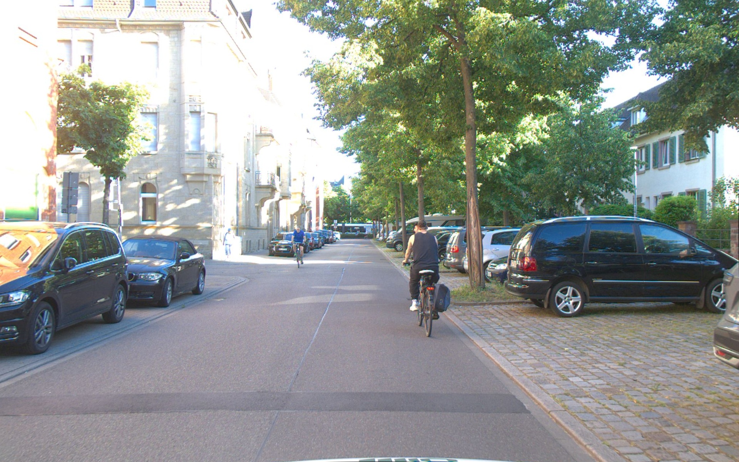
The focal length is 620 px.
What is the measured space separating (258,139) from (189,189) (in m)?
12.3

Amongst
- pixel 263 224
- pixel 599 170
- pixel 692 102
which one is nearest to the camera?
pixel 692 102

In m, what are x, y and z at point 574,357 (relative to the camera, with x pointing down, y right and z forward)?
(1.51, 2.43, 7.59)

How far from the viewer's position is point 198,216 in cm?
3270

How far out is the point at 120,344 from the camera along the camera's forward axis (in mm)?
8661

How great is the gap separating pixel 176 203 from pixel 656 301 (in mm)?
25668

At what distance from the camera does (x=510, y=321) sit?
10837 millimetres

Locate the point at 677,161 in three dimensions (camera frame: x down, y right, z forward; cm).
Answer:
(-319, 1550, 3192)

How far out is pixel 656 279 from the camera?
1119 centimetres

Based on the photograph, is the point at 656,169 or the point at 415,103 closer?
the point at 415,103

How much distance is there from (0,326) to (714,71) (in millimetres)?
12795

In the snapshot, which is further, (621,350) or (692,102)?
(692,102)

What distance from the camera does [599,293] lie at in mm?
11304

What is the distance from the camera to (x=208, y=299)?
581 inches

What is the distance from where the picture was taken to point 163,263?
520 inches

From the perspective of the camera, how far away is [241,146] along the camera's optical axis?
39243mm

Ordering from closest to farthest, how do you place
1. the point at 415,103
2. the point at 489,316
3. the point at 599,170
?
1. the point at 489,316
2. the point at 415,103
3. the point at 599,170

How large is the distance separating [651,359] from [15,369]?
24.4ft

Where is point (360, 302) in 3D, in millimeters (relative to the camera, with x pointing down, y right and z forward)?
(1601, -339, 13963)

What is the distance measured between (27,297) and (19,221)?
2500mm

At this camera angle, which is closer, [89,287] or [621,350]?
[621,350]

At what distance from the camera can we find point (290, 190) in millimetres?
55461

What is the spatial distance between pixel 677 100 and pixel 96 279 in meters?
11.4
